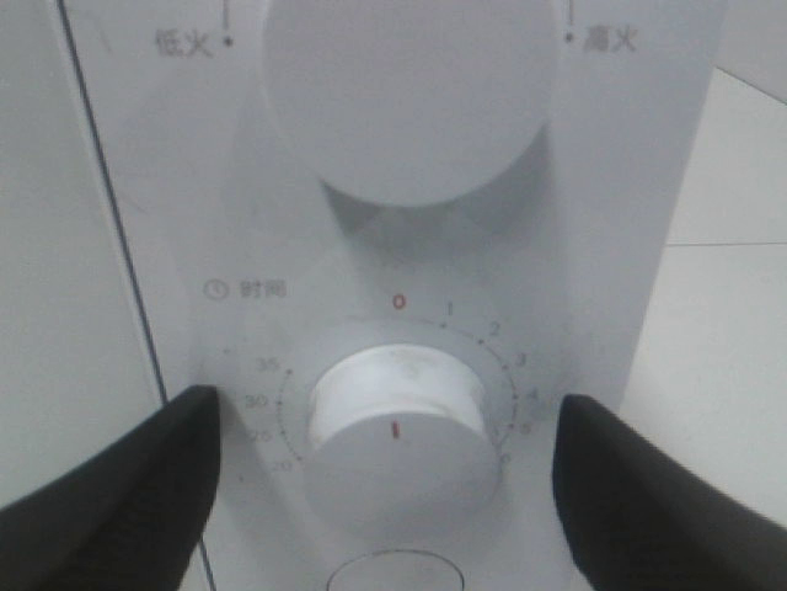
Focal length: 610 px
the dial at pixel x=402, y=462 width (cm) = 3
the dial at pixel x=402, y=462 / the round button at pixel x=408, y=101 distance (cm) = 6
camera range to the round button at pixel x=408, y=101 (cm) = 8
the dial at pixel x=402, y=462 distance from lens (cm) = 11
